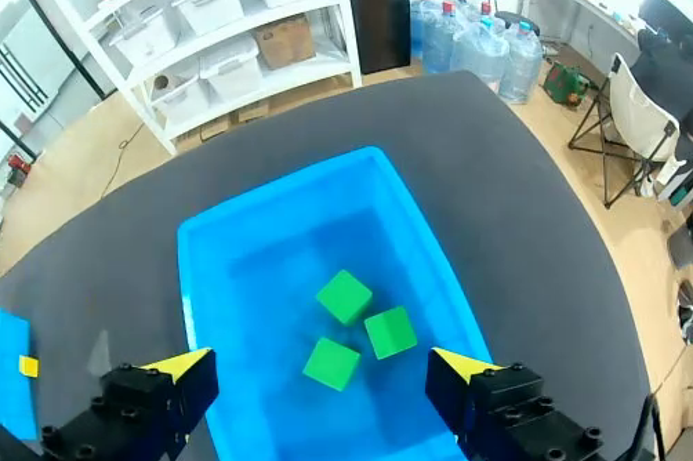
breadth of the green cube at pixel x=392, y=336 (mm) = 29
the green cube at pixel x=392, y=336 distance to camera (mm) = 187
